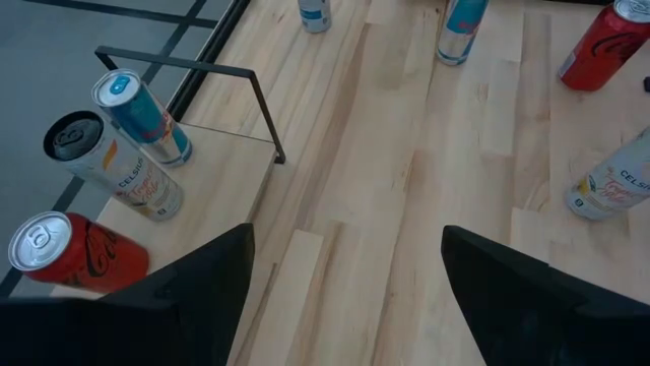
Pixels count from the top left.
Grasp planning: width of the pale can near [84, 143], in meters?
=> 0.051
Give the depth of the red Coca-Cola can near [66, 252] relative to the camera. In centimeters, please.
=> 28.5
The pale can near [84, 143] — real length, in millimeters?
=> 158
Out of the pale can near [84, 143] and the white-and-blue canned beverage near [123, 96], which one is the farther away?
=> white-and-blue canned beverage
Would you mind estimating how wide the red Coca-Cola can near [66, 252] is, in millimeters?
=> 65
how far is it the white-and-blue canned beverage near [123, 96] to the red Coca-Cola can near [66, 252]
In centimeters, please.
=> 16.5
